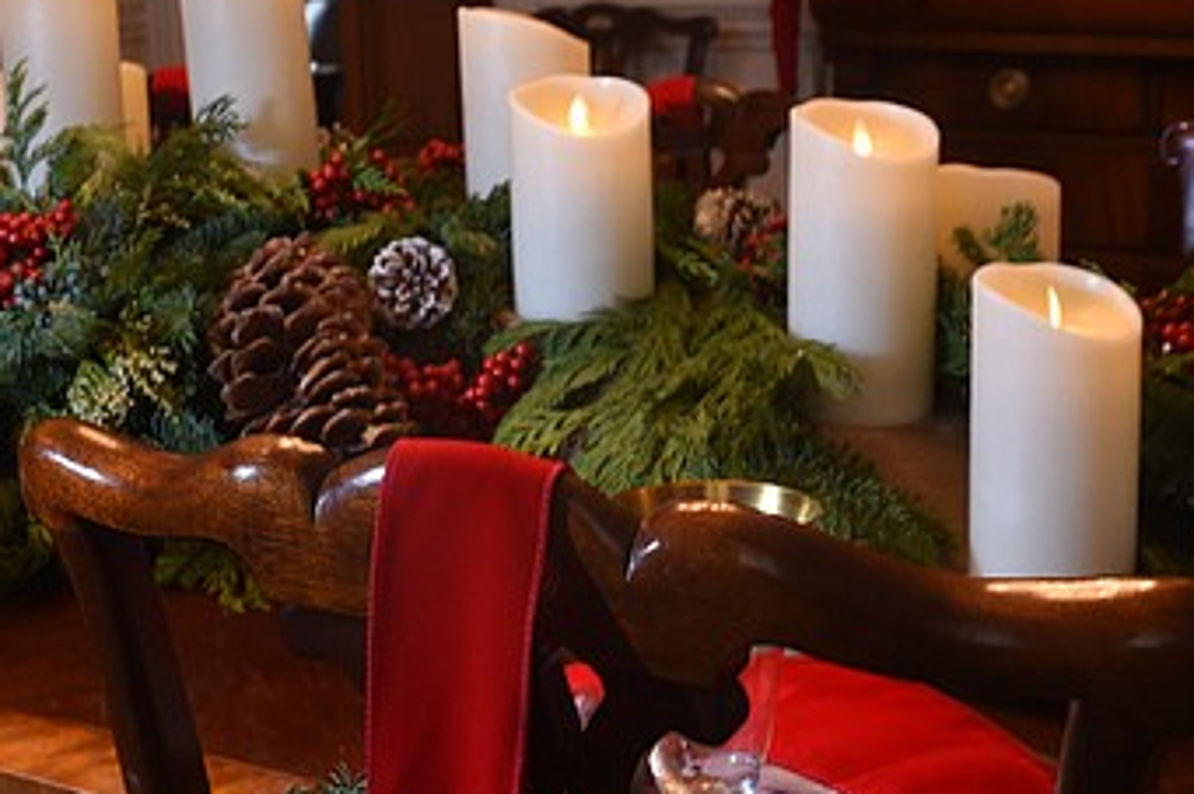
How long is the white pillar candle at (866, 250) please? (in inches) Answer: 6.4in
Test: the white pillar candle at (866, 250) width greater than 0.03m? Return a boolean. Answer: true
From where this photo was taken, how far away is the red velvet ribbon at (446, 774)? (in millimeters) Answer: 1043mm
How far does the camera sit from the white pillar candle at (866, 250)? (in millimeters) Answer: 1501mm
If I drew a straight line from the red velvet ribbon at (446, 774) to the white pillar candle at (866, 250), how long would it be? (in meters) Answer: 0.555m
